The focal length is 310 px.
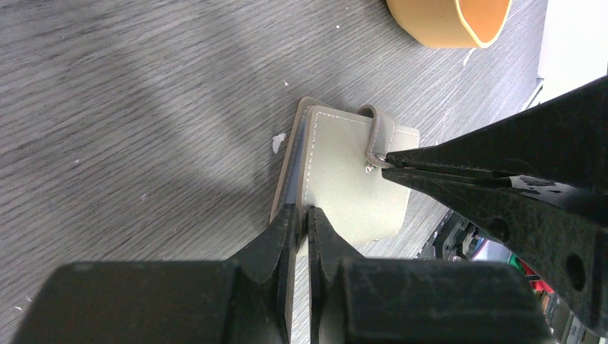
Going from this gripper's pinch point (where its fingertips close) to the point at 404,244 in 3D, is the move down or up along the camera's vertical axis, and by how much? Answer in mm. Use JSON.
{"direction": "down", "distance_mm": 45}

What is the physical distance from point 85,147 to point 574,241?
0.429 feet

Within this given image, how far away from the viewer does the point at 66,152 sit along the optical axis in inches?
3.59

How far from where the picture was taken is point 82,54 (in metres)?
0.09

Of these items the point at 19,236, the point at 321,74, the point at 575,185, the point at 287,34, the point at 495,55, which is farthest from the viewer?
the point at 495,55

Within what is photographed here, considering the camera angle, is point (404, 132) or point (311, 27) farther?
point (404, 132)

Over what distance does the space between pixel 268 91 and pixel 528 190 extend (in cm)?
10.3

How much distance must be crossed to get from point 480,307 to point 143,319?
0.111 feet

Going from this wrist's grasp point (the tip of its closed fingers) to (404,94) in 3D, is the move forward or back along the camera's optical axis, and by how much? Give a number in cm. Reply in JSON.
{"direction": "forward", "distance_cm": 7.0}

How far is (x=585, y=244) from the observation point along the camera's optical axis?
0.205 ft

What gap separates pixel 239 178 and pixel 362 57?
0.330 ft

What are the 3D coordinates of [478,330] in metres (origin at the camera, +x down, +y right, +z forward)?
(0.015, 0.017, 0.030)

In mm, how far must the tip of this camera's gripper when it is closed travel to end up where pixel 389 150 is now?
70

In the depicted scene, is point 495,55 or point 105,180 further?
point 495,55

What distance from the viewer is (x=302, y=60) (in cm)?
14.6

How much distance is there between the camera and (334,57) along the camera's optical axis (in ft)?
0.53

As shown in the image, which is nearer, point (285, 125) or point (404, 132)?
point (285, 125)

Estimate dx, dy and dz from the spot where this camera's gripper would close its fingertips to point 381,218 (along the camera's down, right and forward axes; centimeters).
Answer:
(1.0, 5.1, 4.4)

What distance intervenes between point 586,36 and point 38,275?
66.0 centimetres

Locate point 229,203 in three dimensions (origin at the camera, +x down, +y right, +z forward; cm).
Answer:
(1.3, -3.3, 13.6)

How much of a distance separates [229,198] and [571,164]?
11.5 centimetres

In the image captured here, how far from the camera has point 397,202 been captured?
200mm

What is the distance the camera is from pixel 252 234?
0.15 metres

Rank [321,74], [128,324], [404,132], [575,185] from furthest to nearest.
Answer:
[404,132], [321,74], [575,185], [128,324]

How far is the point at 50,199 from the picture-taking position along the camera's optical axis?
91 mm

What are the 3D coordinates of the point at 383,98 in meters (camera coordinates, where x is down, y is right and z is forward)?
(-0.049, 0.052, 0.201)

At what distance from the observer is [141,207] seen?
0.11 metres
